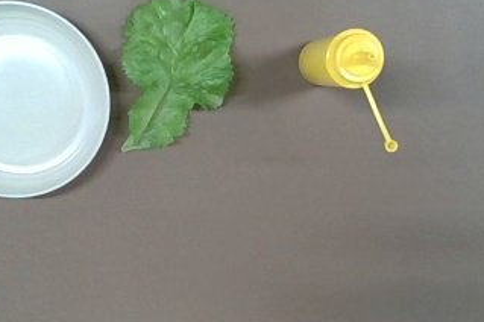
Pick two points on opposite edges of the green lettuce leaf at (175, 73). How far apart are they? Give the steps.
True size ≈ 10.8 cm
Edges: (126, 73), (232, 73)
Apparent size = 232 − 126 = 106 px
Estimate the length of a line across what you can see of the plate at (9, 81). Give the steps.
True size ≈ 19.8 cm
Edges: (12, 2), (12, 196)
Apparent size = 196 − 2 = 194 px
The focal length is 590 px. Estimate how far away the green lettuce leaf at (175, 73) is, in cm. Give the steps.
Distance from the camera = focal length × true size ÷ apparent size = 590 × 10.8 ÷ 106 = 60.1 cm
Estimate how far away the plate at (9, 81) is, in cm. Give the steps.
Distance from the camera = focal length × true size ÷ apparent size = 590 × 19.8 ÷ 194 = 60.2 cm
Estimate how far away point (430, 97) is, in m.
0.62
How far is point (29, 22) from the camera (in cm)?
59.3
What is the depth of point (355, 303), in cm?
65.1
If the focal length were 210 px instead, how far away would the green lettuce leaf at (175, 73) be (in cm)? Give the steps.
Distance from the camera = focal length × true size ÷ apparent size = 210 × 10.8 ÷ 106 = 21.4 cm
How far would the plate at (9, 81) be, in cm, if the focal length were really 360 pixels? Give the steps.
Distance from the camera = focal length × true size ÷ apparent size = 360 × 19.8 ÷ 194 = 36.7 cm
